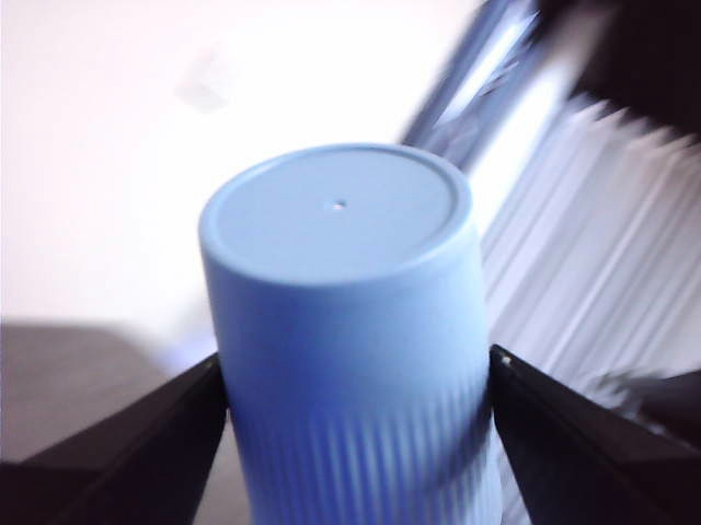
### Tell me how far into the scene the blue cup at x=345, y=329 sits, measured from the camera.
8.6 centimetres

### Find the depth of the surface at x=401, y=494.
10.1 centimetres

### The surface at x=391, y=504: more than 4.5 centimetres from the lens or not? Return a boolean.
true

### Give me the depth of the surface at x=335, y=138.
108.0 centimetres

